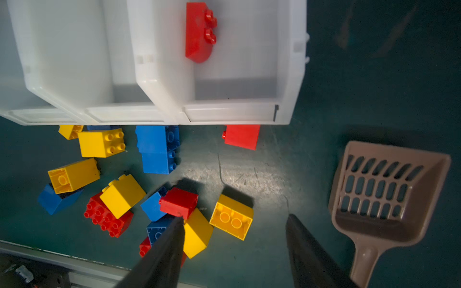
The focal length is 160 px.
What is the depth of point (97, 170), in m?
0.25
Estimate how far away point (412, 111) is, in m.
0.17
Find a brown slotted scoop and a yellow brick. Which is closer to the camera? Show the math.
Brown slotted scoop: pixel (388, 182), depth ≈ 18.3 cm
Yellow brick: pixel (69, 177), depth ≈ 21.8 cm
Compare the depths: 18.3 < 21.8
Answer: brown slotted scoop
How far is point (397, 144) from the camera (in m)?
0.18
